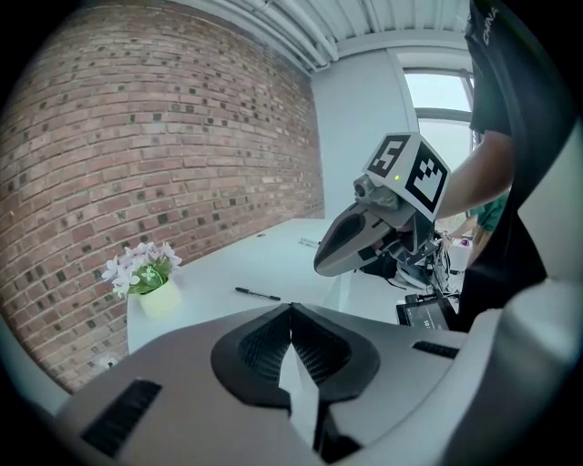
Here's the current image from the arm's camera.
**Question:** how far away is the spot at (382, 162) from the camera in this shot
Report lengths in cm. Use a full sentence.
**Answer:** Along the camera's viewing axis, the spot at (382, 162) is 12.4cm out.

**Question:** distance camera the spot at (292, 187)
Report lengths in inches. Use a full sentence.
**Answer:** The z-distance from the camera to the spot at (292, 187) is 48.3in.

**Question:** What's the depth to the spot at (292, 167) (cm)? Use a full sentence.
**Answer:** From where the picture was taken, the spot at (292, 167) is about 119.3cm away.

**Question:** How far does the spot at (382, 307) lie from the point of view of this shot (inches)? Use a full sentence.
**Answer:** The spot at (382, 307) is at a depth of 39.7in.

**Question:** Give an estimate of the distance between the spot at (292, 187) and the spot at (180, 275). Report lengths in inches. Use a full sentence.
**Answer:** Measured point to point, the spot at (292, 187) and the spot at (180, 275) are 42.2in apart.

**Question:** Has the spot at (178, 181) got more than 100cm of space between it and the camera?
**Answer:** No.

